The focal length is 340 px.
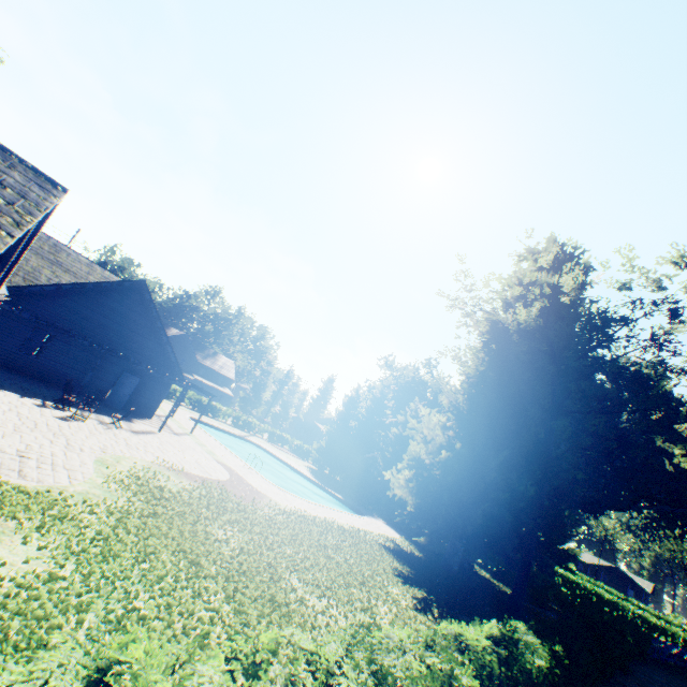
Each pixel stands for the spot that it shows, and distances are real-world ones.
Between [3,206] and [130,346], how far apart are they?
64.4 ft

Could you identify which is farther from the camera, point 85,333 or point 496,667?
point 85,333

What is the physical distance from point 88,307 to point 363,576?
67.8 feet

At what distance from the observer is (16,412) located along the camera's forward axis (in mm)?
12414

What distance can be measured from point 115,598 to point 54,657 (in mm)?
4577

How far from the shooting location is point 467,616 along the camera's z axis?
14.0 m

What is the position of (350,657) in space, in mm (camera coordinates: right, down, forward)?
(91, 4117, 4504)

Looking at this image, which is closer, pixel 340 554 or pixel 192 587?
pixel 192 587

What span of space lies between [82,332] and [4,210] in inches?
750

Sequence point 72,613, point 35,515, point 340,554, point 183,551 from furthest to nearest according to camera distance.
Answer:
1. point 340,554
2. point 183,551
3. point 35,515
4. point 72,613

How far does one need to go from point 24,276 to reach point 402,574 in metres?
25.2

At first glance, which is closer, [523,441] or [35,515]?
[35,515]

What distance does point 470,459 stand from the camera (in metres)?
20.8

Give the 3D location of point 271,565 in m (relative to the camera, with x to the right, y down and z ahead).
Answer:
(-2.10, 6.43, 9.96)

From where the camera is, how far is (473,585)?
19562mm

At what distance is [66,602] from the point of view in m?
5.27

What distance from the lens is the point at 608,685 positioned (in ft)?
46.0

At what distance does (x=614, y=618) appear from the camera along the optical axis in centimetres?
1964

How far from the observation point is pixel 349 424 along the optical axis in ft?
151

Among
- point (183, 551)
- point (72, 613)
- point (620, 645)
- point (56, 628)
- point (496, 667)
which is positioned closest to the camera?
point (56, 628)

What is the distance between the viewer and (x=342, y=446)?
41.5m

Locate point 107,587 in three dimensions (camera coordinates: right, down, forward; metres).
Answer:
(-4.14, 4.29, 6.04)

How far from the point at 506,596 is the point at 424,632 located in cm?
2114
